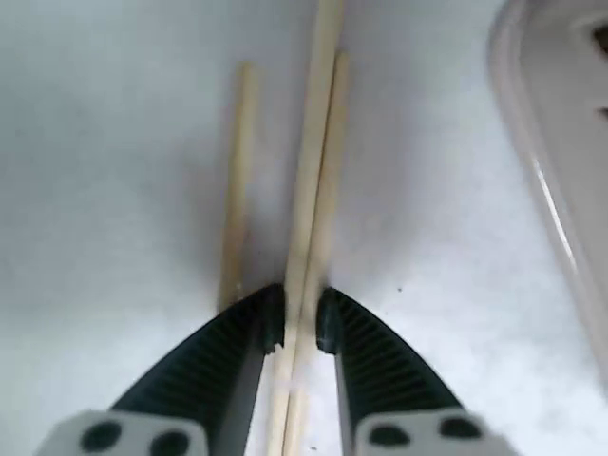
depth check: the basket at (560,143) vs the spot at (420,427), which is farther basket at (560,143)
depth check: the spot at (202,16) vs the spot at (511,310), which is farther spot at (511,310)
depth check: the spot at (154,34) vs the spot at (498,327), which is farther spot at (498,327)
